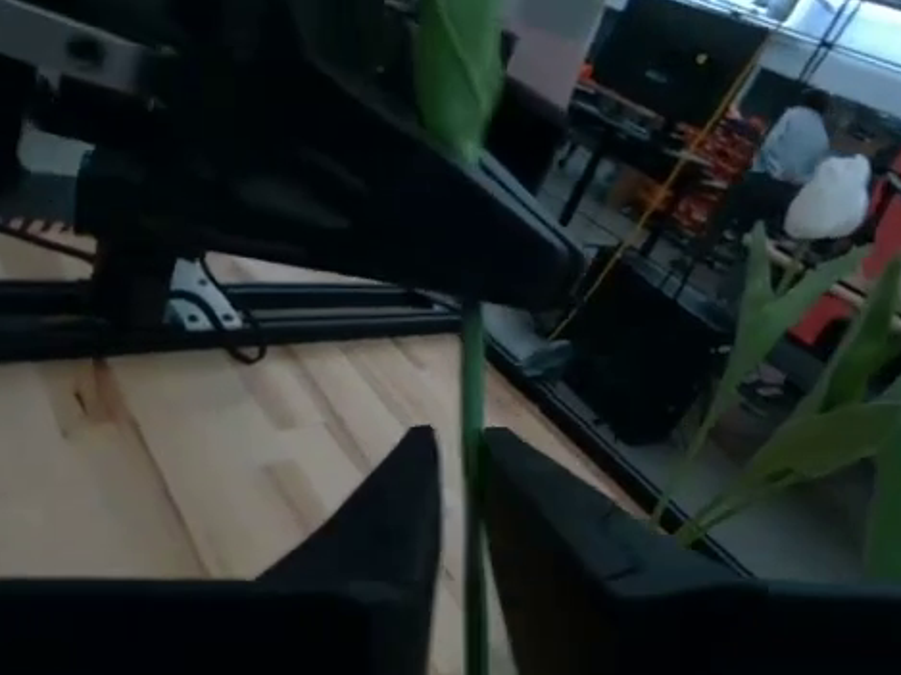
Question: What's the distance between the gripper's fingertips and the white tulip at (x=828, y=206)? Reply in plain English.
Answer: It measures 0.305 metres.

